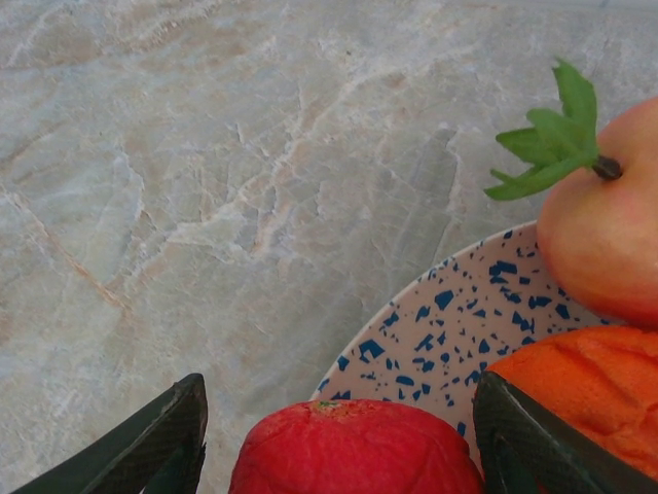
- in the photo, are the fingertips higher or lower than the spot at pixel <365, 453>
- The fingertips are higher in the photo.
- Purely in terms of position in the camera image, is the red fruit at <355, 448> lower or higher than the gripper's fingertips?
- In the camera image, the red fruit at <355, 448> appears lower than the gripper's fingertips.
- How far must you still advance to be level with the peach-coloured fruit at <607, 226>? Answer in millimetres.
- Around 16mm forward.
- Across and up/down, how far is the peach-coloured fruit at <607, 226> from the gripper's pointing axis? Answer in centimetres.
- Move 6.1cm to the right and 3.7cm up.
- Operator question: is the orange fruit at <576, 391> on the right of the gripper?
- Yep.
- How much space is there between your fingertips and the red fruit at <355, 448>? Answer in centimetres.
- The gap is 2.6cm.
